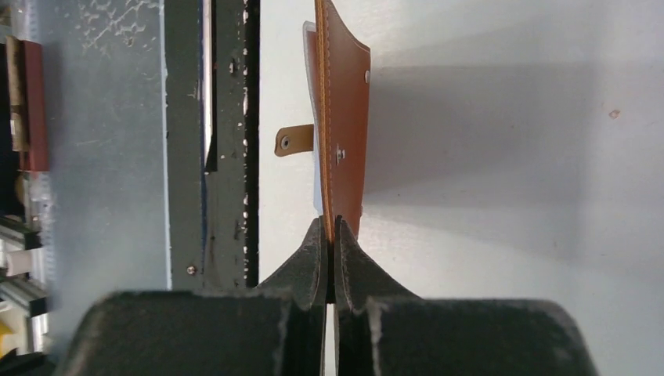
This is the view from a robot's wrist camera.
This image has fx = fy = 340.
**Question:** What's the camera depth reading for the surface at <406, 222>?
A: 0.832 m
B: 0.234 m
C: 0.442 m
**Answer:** B

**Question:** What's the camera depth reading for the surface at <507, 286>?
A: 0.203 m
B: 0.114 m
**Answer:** A

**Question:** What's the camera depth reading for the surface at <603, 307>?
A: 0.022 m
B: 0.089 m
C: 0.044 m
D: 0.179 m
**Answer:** D

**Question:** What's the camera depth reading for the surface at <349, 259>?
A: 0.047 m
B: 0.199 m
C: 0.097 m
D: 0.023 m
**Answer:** C

